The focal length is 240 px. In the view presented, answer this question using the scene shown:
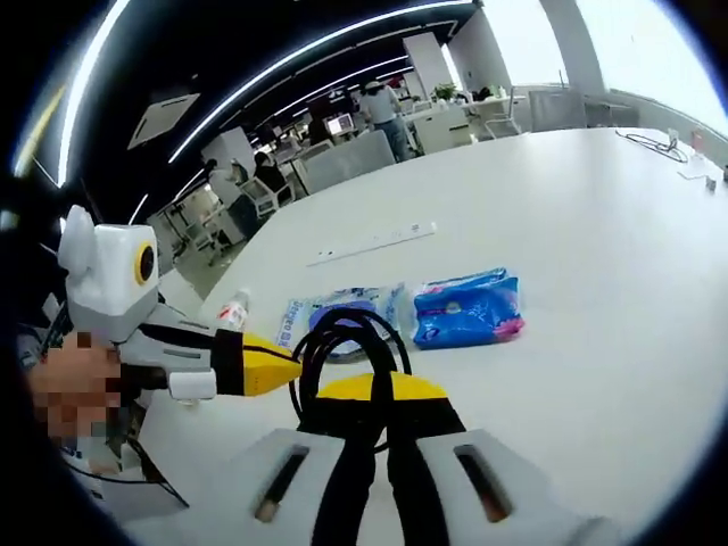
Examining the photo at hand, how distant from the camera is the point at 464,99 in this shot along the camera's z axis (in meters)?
2.556

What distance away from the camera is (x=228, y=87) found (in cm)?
257.2

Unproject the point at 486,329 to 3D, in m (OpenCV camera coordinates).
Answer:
(0.120, 0.071, 0.239)

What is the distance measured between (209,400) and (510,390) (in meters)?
0.469

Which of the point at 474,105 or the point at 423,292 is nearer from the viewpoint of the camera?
the point at 423,292

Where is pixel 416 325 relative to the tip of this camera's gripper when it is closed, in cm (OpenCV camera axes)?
(3.7, 1.9, 15.7)

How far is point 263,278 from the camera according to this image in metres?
0.589

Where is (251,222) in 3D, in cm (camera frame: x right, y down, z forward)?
(-200.1, -68.3, 343.1)

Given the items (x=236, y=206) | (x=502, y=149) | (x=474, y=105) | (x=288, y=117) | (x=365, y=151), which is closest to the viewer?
(x=502, y=149)

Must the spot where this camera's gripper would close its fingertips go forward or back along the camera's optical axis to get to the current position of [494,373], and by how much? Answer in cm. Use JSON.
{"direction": "forward", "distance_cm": 8.1}

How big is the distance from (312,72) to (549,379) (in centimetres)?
624.4

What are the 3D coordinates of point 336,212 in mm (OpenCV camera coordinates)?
(-132, -170, 753)

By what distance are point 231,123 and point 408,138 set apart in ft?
15.227

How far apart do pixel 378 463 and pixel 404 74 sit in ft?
21.078

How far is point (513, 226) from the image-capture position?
0.372 metres

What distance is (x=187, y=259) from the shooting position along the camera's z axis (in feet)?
12.685

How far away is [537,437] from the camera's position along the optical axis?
136 mm

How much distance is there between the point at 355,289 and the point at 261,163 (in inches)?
122.42

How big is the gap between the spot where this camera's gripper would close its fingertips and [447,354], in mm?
148

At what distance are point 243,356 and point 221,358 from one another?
0.054ft

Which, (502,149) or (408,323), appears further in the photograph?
(502,149)

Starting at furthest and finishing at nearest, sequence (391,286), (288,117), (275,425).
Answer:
(288,117) → (391,286) → (275,425)

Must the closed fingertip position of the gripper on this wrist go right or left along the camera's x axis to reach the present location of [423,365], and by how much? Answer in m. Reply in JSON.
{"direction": "right", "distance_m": 0.041}

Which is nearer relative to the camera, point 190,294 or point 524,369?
point 524,369

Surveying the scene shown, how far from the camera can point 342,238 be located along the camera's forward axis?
578 mm

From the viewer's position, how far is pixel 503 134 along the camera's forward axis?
6.843 feet

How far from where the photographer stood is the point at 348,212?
702 millimetres
